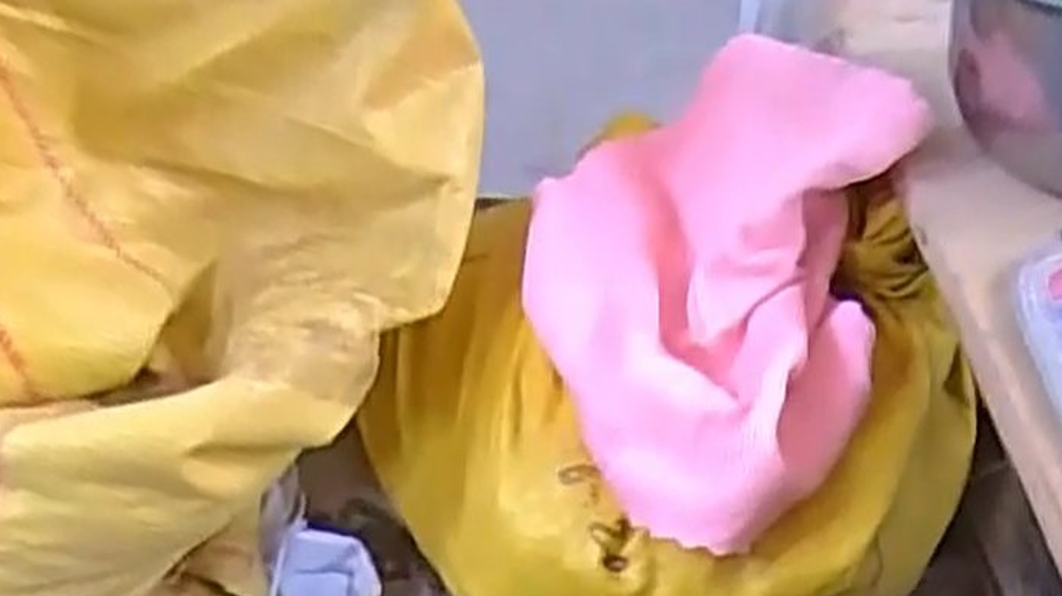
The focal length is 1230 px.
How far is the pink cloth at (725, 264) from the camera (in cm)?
55.9
